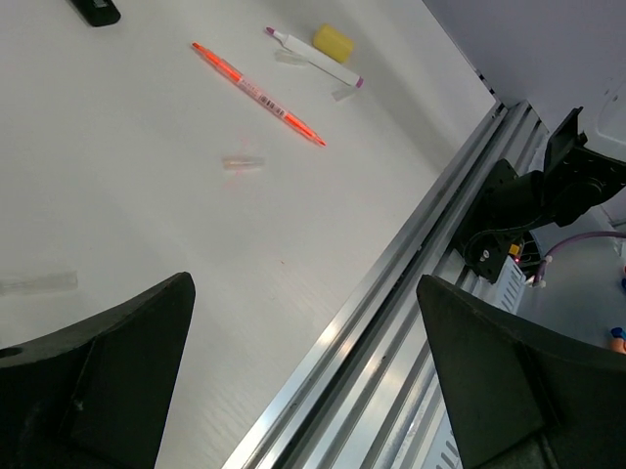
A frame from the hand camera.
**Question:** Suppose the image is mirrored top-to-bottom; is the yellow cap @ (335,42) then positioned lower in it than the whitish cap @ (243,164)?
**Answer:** Yes

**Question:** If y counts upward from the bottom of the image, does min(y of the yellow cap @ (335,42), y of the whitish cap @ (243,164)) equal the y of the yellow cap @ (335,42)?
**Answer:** No

